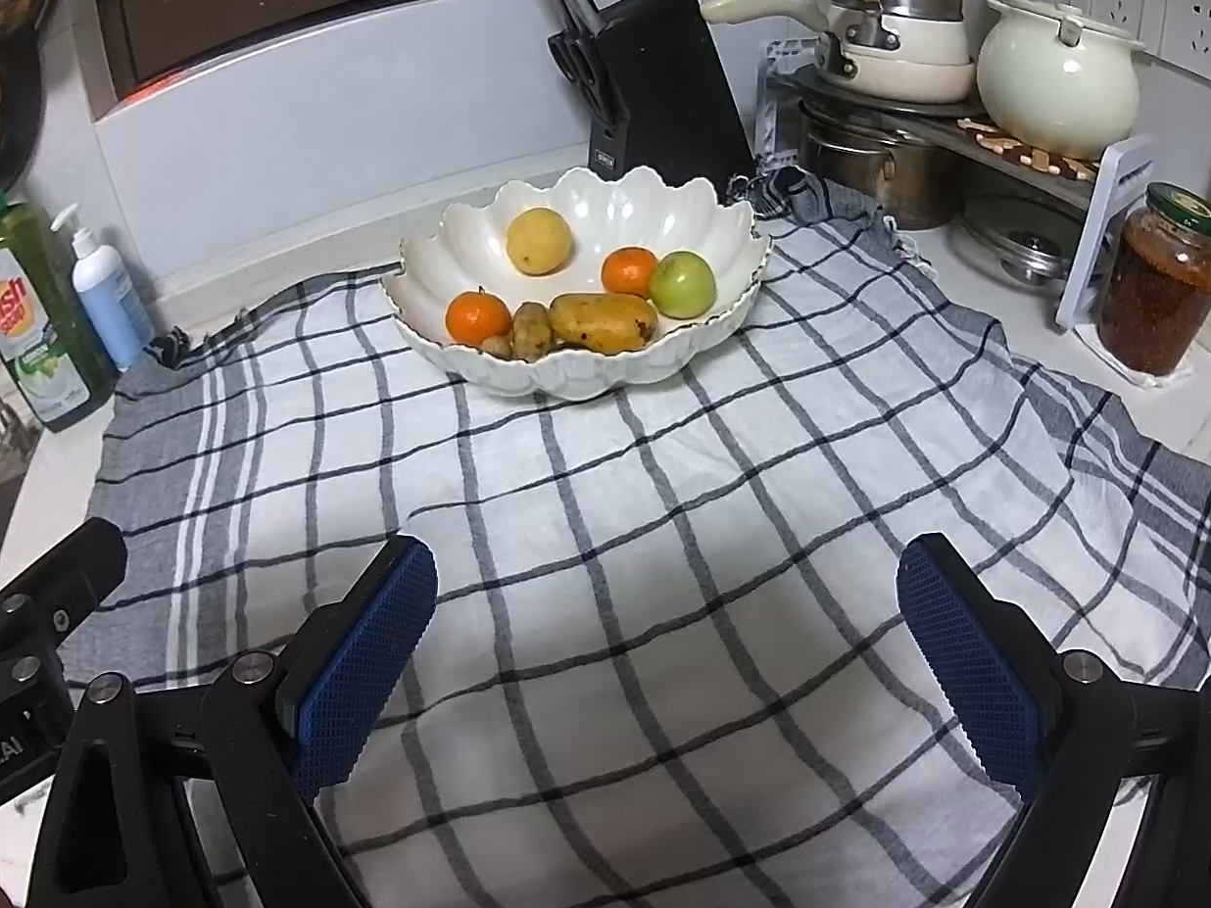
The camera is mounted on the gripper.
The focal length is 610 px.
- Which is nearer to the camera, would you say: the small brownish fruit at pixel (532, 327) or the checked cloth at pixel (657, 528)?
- the checked cloth
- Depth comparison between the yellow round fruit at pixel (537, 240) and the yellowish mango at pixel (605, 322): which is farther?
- the yellow round fruit
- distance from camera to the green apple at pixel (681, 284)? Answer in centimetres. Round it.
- 43 cm
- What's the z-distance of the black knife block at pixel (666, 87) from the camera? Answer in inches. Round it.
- 20 in
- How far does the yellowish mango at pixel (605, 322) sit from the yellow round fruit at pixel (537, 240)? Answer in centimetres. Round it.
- 13 cm
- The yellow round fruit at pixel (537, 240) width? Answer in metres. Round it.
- 0.06 m
